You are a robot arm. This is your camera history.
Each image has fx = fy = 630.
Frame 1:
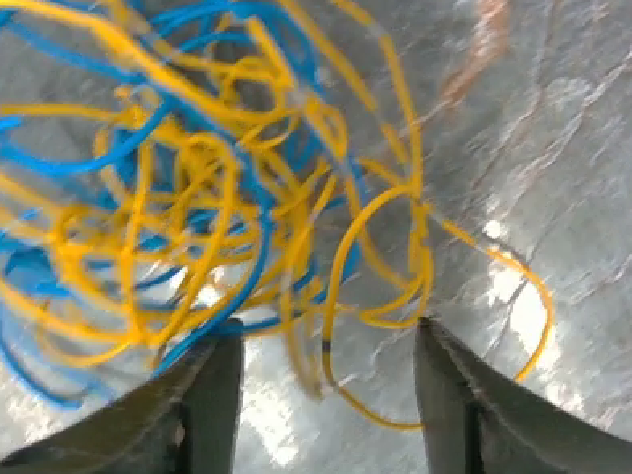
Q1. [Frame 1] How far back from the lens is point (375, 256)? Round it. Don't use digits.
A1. sixteen centimetres

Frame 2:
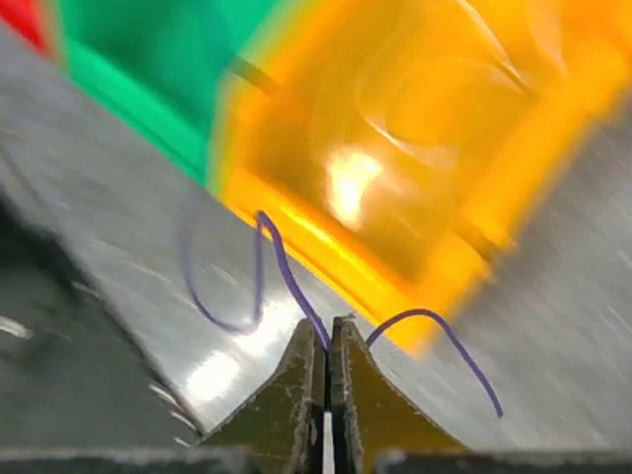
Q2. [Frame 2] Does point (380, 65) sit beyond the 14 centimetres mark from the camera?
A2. yes

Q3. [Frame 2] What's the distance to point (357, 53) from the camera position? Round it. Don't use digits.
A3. thirty-one centimetres

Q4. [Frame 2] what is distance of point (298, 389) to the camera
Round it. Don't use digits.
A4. ten centimetres

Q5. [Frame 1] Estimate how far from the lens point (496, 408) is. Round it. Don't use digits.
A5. nine centimetres

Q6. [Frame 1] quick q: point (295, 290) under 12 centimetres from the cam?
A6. no

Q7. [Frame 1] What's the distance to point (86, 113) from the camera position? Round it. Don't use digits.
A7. sixteen centimetres

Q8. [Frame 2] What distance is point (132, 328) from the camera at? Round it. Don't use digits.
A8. thirty-five centimetres

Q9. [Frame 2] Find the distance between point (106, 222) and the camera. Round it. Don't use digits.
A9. thirty-seven centimetres

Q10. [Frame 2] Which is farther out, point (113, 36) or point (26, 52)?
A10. point (26, 52)

